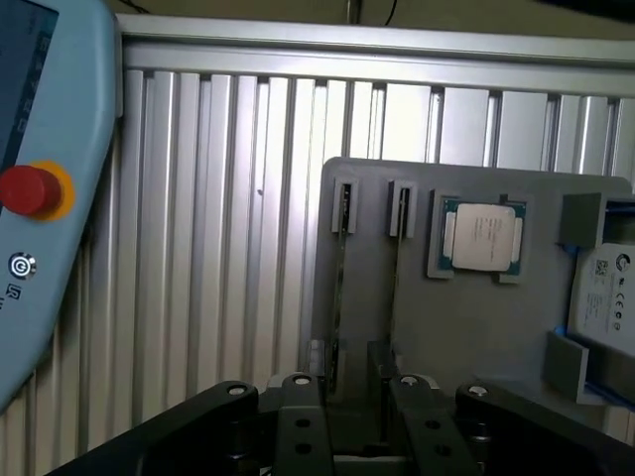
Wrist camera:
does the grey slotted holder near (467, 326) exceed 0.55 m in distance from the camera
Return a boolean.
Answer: False
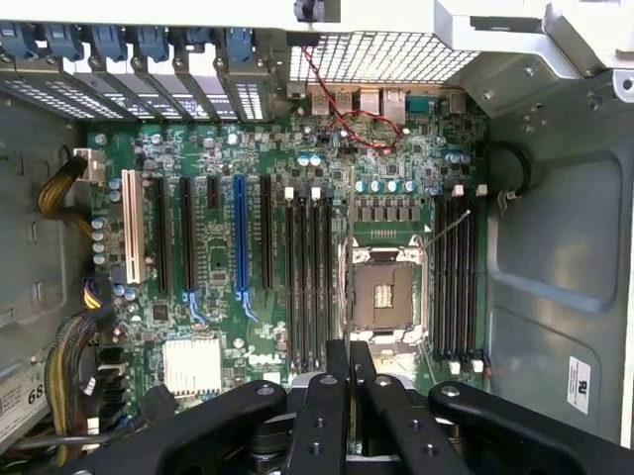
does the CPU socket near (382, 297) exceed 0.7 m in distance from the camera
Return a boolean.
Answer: False
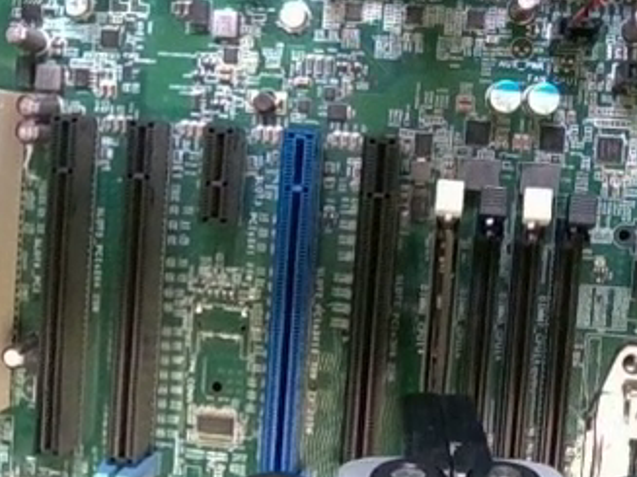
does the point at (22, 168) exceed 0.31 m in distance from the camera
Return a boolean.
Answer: False
